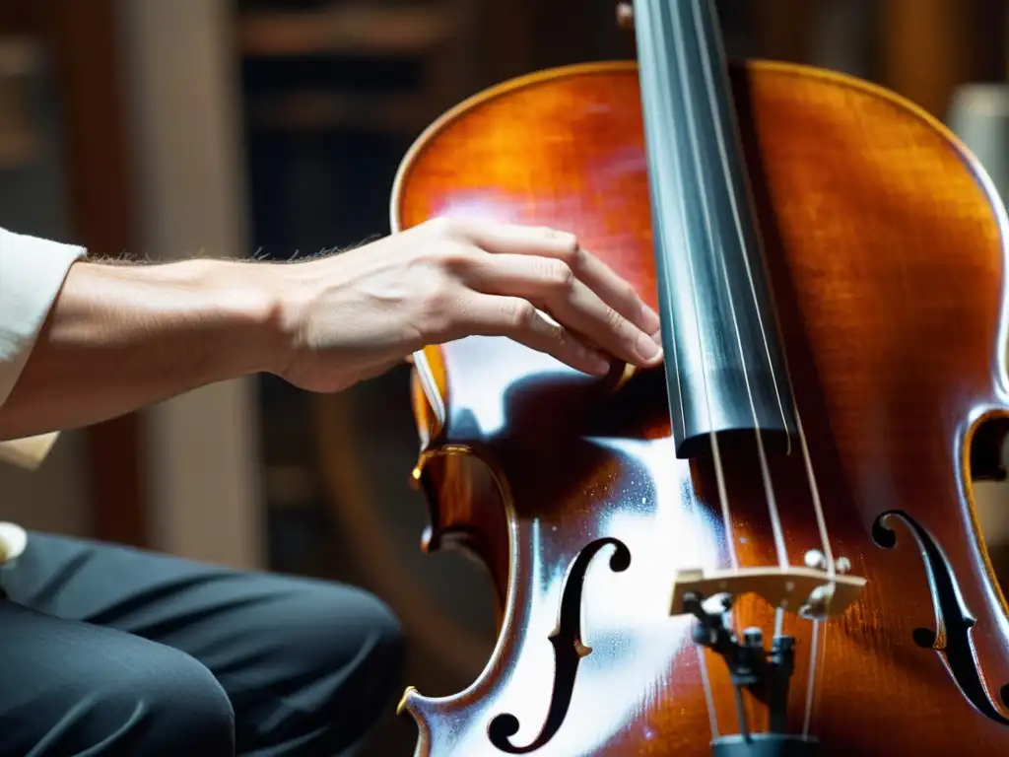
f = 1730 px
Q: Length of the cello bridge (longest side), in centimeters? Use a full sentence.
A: The span of the cello bridge along its longest direction is 9.0 centimetres.
